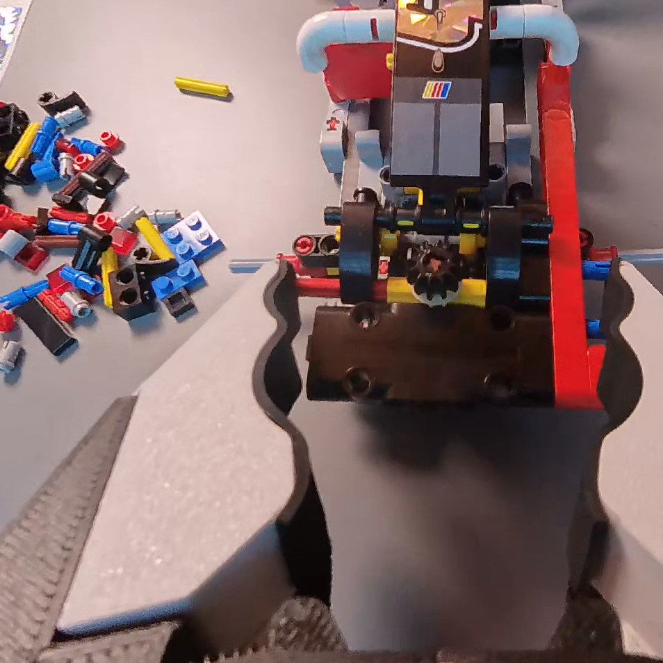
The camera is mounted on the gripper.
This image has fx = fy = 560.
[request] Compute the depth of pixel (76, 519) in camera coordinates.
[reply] About 3.1 inches
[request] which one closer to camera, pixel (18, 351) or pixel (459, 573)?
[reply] Pixel (459, 573)
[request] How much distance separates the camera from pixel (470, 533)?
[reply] About 6.1 inches
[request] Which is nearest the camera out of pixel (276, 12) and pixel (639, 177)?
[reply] Pixel (639, 177)
